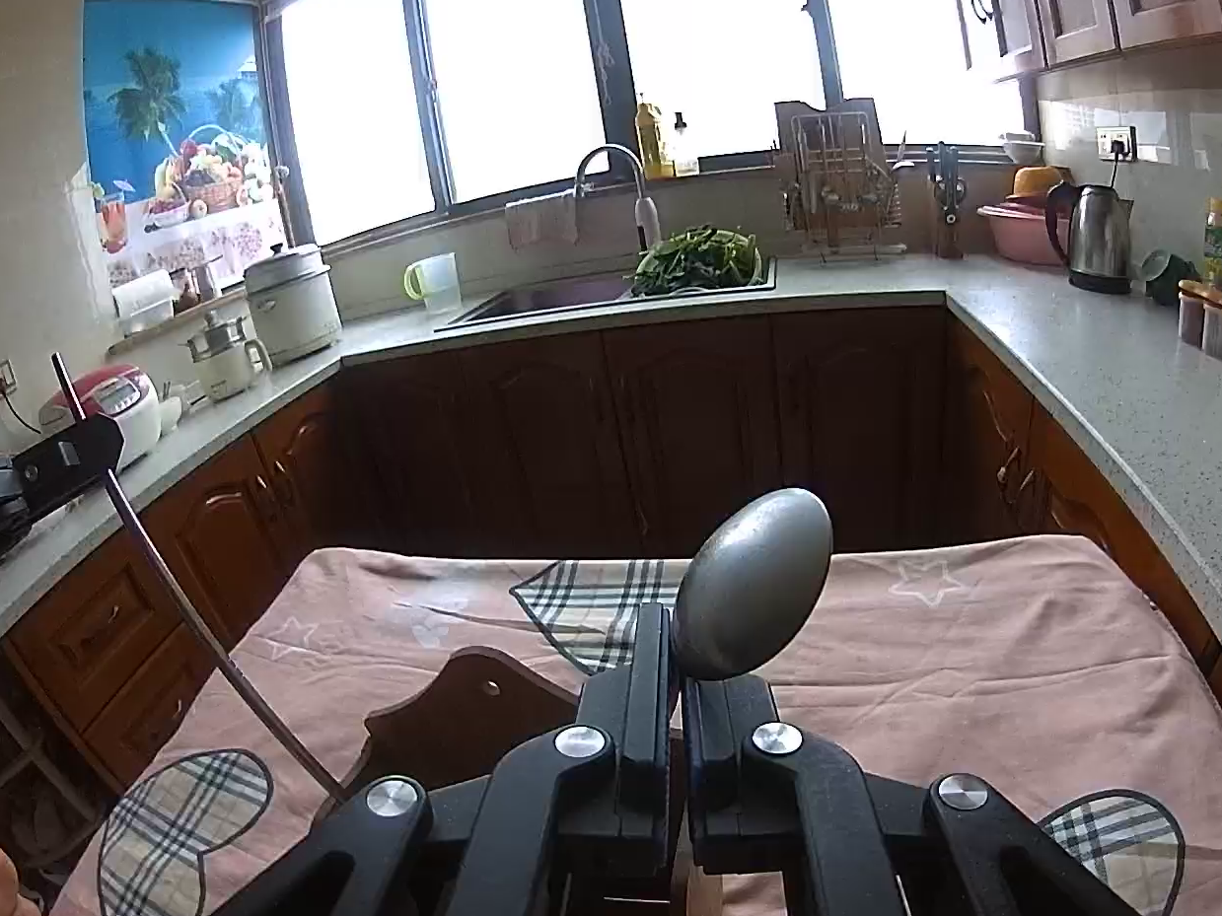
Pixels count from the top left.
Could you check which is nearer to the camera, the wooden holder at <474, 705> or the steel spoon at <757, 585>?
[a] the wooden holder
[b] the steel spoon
b
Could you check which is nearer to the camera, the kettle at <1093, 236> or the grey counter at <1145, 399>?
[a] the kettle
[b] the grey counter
b
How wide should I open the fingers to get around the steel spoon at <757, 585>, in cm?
2.1 cm.
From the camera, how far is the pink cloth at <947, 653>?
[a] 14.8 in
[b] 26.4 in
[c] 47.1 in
a
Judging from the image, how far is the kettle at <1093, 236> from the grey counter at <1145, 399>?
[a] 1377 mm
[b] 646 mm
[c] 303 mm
b
